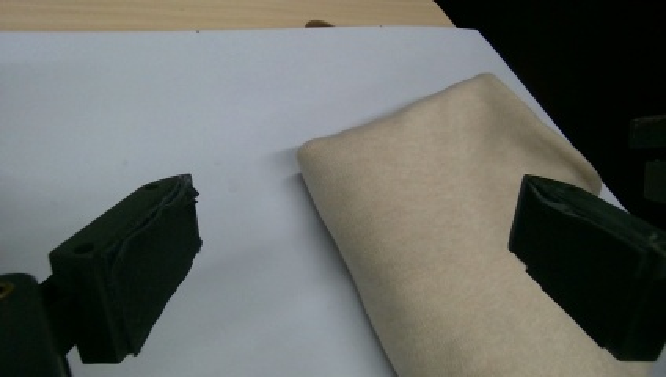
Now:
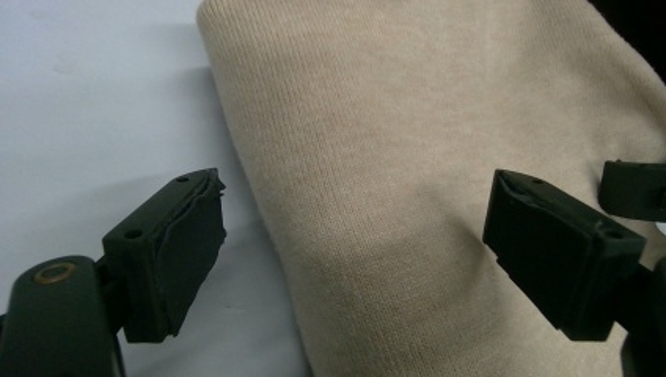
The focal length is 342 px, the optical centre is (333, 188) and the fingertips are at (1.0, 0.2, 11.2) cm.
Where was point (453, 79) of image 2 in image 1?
[438, 166]
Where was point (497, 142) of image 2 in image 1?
[469, 199]
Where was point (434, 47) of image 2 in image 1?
[424, 149]
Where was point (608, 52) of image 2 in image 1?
[537, 133]
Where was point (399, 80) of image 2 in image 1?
[406, 176]
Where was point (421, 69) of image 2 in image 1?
[418, 165]
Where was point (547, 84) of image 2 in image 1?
[502, 155]
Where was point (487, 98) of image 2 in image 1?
[462, 171]
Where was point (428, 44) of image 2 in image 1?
[420, 148]
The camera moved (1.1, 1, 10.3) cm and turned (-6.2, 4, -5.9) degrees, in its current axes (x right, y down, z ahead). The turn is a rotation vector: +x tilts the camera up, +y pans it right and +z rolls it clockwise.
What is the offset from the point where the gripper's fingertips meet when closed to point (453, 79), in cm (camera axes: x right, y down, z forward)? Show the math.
In image 1: (438, 166)
Lens distortion: small
Corrected for the turn = (438, 166) rotated by (6.2, -4, 5.9) degrees = (417, 139)
Disparity in y = 139 - 79 = 60 px
Pixels from centre = 139 - 188 = -49 px
Depth = (focal length * move down - pixels from centre * move ahead) / disparity = (342 * 1 - (-49) * 10.3) / 60 = (342 - (-504.7)) / 60 = 846.7 / 60 = 14.1 cm
Right of the camera = (x - centre x) * depth / focal length = (453 - 333) * 14.1 / 342 = 4.9 cm
Down from the camera = (y - centre y) * depth / focal length = (79 - 188) * 14.1 / 342 = -4.5 cm
From the fingertips = (right, down, depth) - fingertips = (4.9, -4.5, 14.1) - (1.0, 0.2, 11.2) = (3.9, -4.7, 2.9) cm
If I closed now, would that point be between the fingertips? no
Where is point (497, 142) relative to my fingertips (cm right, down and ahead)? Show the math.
In image 1: (469, 199)
Lens distortion: small
Corrected for the turn = (469, 199) rotated by (6.2, -4, 5.9) degrees = (442, 175)
Disparity in x = 442 - 497 = -55 px
Pixels from centre = 442 - 333 = 109 px
Depth = (focal length * move right - pixels from centre * move ahead) / disparity = (342 * 1.1 - 109 * 10.3) / (-55) = (376.2 - 1122.7) / (-55) = -746.5 / (-55) = 13.6 cm
Right of the camera = (x - centre x) * depth / focal length = (497 - 333) * 13.6 / 342 = 6.5 cm
Down from the camera = (y - centre y) * depth / focal length = (142 - 188) * 13.6 / 342 = -1.8 cm
From the fingertips = (right, down, depth) - fingertips = (6.5, -1.8, 13.6) - (1.0, 0.2, 11.2) = (5.5, -2.0, 2.4) cm
If I closed now, would that point be between the fingertips? no
